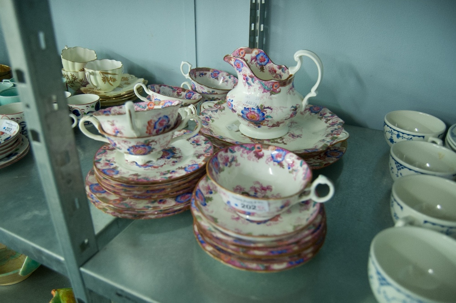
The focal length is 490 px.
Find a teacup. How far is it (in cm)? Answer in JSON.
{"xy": [263, 180], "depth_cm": 57.0}
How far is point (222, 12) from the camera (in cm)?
83.5
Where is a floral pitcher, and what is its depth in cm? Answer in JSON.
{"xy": [266, 92], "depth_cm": 66.3}
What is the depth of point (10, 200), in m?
0.60
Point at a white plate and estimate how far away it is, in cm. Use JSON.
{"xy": [297, 139], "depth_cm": 69.7}
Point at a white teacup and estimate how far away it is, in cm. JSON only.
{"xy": [143, 143], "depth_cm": 56.9}
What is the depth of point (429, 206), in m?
0.57
